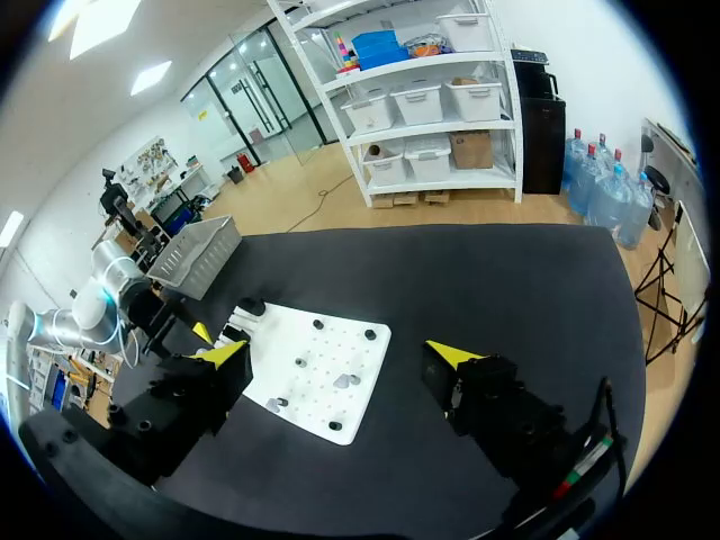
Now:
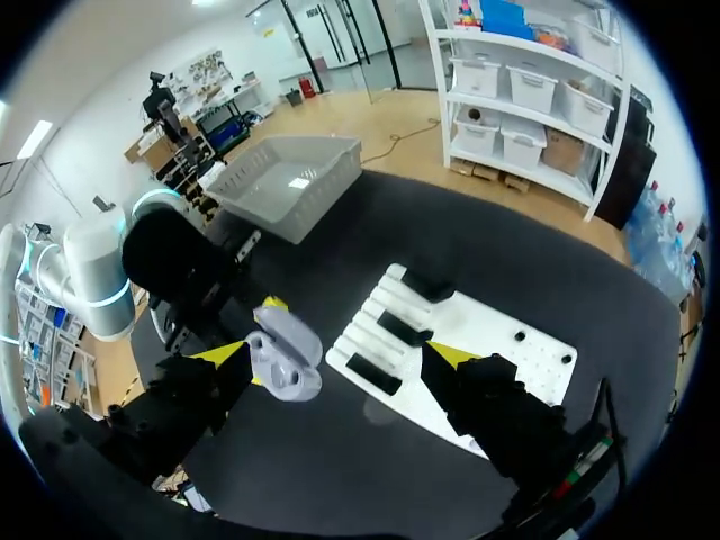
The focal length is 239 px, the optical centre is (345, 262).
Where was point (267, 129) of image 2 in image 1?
[214, 212]
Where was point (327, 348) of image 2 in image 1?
hidden
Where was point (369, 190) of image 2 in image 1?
[243, 251]
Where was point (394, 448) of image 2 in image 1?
[242, 420]
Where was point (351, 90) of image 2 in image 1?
[284, 157]
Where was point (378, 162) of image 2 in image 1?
[308, 221]
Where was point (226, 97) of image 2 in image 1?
[174, 185]
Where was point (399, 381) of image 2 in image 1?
hidden
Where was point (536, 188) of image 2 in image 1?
[457, 194]
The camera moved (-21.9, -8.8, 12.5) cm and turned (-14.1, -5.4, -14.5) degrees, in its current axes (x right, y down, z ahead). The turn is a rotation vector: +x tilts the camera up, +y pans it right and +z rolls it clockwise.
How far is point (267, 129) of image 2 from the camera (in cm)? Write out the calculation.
Same point in image 1: (214, 212)
Lens distortion: too large to triangulate
Estimated depth: about 299.5 cm
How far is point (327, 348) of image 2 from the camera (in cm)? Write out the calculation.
Same point in image 1: hidden, so can't triangulate
Estimated depth: about 29.0 cm
